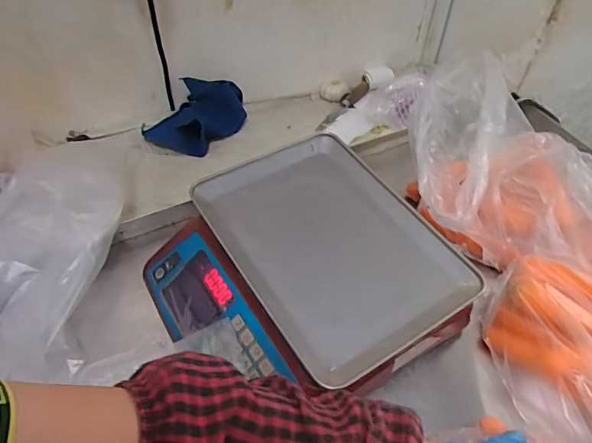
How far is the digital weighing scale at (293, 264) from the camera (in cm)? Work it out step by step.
Opposite edges: (196, 184), (396, 369)
True span ~ 35.7 cm
Span in pixels = sqrt((396 - 196)**2 + (369 - 184)**2) = 272 px
Focal length ~ 460 px
Depth = focal length * true span / span in pixels = 460 * 35.7 / 272 = 60.4 cm
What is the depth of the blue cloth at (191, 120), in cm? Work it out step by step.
Opposite edges: (142, 128), (241, 128)
True span ~ 19.2 cm
Span in pixels = 241 - 142 = 99 px
Depth = focal length * true span / span in pixels = 460 * 19.2 / 99 = 89.2 cm
